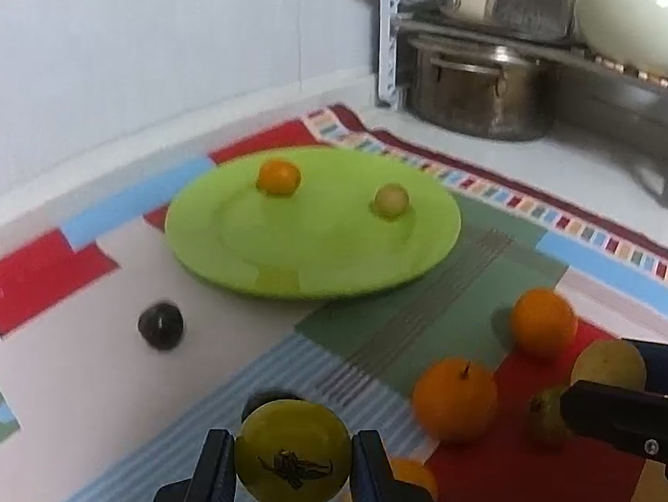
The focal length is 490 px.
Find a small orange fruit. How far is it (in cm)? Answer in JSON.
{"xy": [542, 320], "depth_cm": 24.0}
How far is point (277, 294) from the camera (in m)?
0.282
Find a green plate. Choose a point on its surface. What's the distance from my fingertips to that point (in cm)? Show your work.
Where the fingertips would meet: at (291, 446), depth ≈ 13.1 cm
Green plate: at (317, 241), depth ≈ 34.8 cm
Ahead = object depth − fingertip depth = 34.8 − 13.1 = 21.7 cm
Right of the fingertips ≈ 1.9 cm
Down from the fingertips ≈ -9.0 cm
Total distance = √(ahead² + right² + down²) = √(21.7² + 1.9² + (-9.0)²) = 23.6 cm
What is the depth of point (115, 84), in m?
0.362
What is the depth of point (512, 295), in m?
0.301
